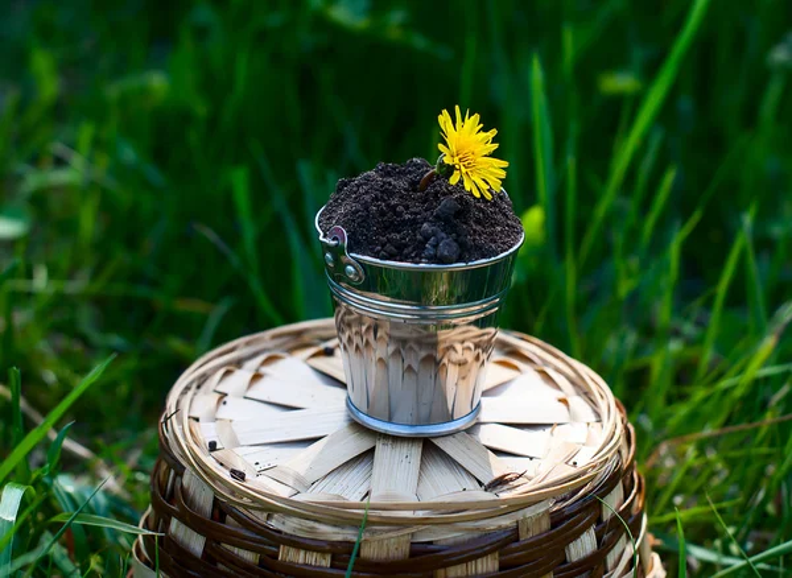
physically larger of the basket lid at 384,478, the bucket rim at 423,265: basket lid
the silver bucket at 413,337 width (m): 0.061
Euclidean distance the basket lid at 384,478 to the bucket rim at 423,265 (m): 0.078
